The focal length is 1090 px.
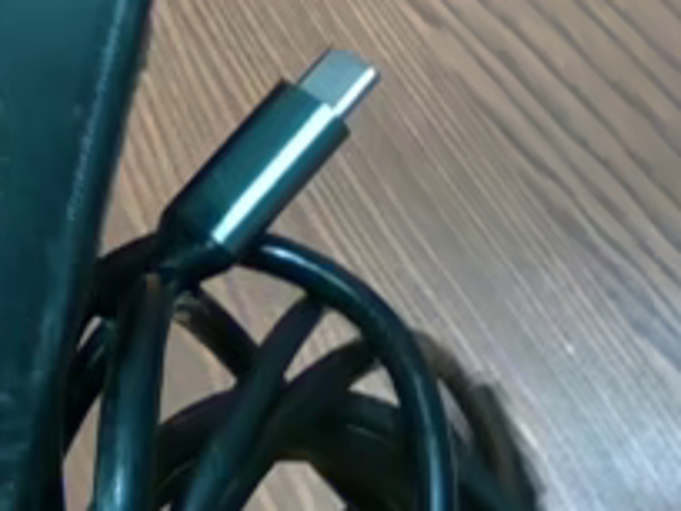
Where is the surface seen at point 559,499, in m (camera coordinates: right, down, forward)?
(0.072, 0.083, 0.393)

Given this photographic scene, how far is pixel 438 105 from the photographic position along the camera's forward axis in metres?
0.441

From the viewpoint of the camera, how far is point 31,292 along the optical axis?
0.082m

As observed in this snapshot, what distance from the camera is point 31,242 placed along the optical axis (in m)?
0.080

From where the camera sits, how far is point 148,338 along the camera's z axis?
0.329ft

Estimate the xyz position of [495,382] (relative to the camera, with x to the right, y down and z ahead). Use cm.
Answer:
(5.3, 4.5, 41.1)

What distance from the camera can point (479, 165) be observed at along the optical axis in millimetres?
428

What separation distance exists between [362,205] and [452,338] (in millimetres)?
68

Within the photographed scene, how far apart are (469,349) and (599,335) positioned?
0.156 feet

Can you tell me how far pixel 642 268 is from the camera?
39.0 centimetres

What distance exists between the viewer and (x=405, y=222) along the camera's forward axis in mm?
441

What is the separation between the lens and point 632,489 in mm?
381

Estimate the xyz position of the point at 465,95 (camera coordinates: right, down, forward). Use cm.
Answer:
(4.6, -6.2, 43.5)

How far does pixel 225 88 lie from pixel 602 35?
171 millimetres

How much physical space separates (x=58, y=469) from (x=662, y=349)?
0.318m

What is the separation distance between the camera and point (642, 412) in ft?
1.258
